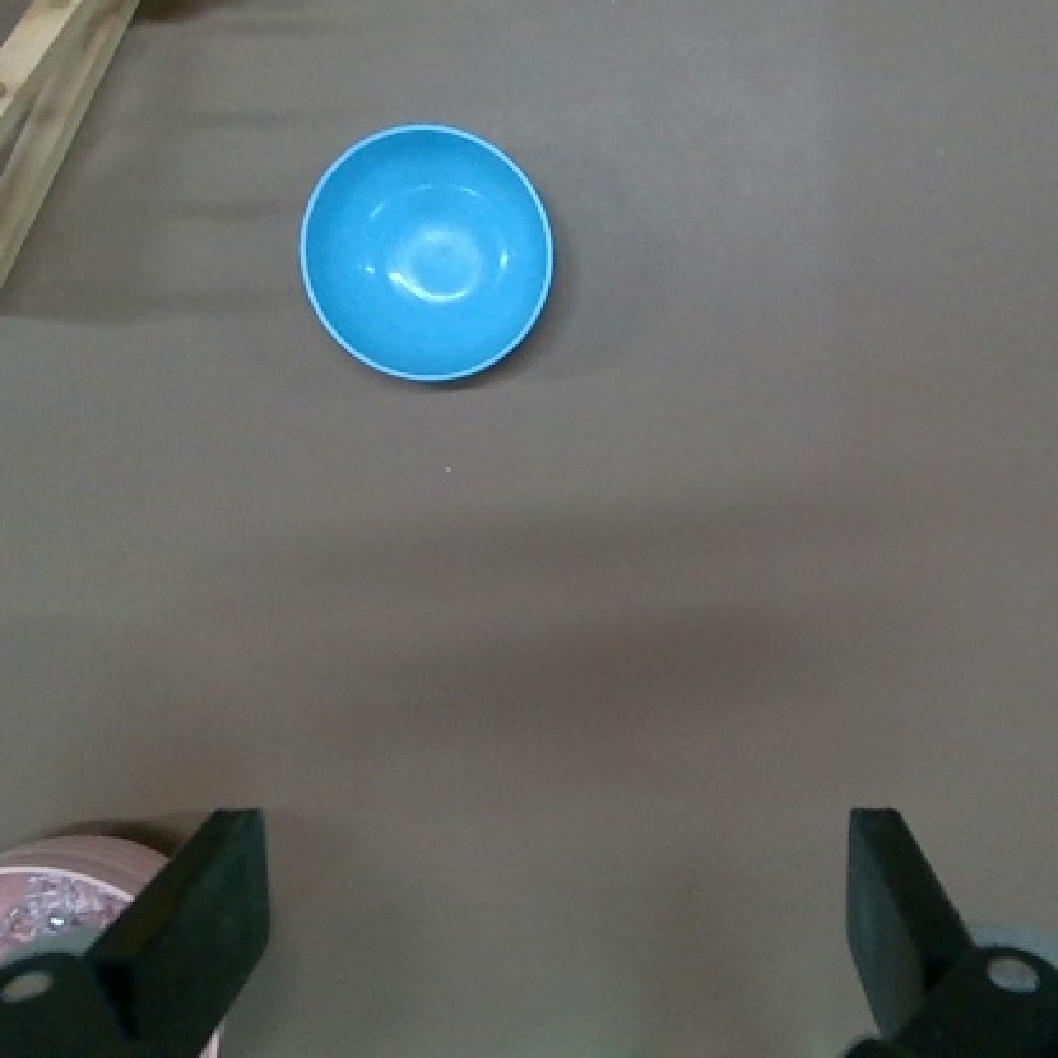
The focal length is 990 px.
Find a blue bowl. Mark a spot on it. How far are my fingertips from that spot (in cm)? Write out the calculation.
Where the fingertips would meet: pixel (561, 830), depth ≈ 16.4 cm
Blue bowl: pixel (424, 223), depth ≈ 55.7 cm
Ahead = object depth - fingertip depth = 55.7 - 16.4 = 39.3 cm
Right of the fingertips ≈ -10.2 cm
Down from the fingertips ≈ -19.5 cm
Straight-line distance = √(ahead² + right² + down²) = √(39.3² + (-10.2)² + (-19.5)²) = 45.0 cm
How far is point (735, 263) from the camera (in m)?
0.578
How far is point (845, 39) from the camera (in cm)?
56.0
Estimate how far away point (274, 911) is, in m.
0.634
